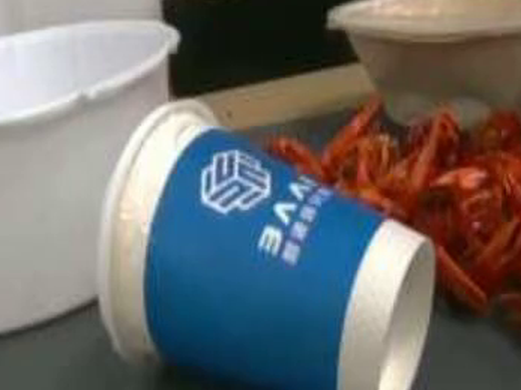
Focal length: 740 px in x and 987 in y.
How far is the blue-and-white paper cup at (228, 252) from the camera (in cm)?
28.4
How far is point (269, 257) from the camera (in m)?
0.265
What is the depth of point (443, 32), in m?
0.456
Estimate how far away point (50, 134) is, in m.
0.350
